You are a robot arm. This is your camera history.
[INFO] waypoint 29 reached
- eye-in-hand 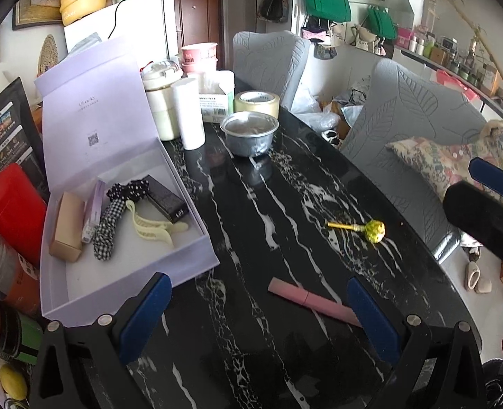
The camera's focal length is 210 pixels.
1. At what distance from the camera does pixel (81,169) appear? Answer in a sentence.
Looking through the camera, pixel (81,169) is about 260 mm away.
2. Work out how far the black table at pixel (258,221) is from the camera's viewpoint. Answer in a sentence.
Measured from the camera, the black table at pixel (258,221) is 271 mm away.
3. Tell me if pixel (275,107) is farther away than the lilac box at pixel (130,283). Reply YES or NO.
YES.
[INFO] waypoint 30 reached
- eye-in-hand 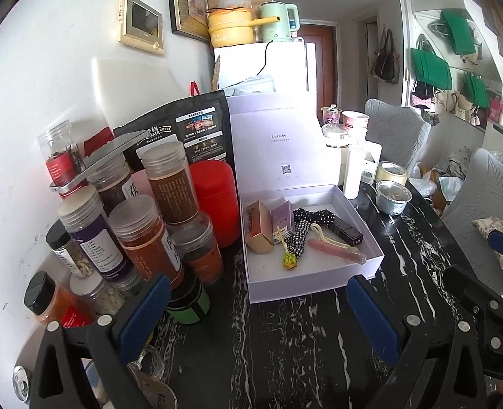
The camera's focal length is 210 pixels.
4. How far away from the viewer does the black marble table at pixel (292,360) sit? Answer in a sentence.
In this image, the depth of the black marble table at pixel (292,360) is roughly 227 mm.
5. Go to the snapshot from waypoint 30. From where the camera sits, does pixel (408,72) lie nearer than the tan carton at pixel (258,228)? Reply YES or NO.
NO.
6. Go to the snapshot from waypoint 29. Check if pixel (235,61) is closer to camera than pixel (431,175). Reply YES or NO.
NO.
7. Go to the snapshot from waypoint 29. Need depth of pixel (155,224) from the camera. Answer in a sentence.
Pixel (155,224) is at a depth of 239 mm.
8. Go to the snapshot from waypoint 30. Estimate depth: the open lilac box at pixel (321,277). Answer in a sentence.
Seen from the camera, the open lilac box at pixel (321,277) lies at a depth of 288 mm.
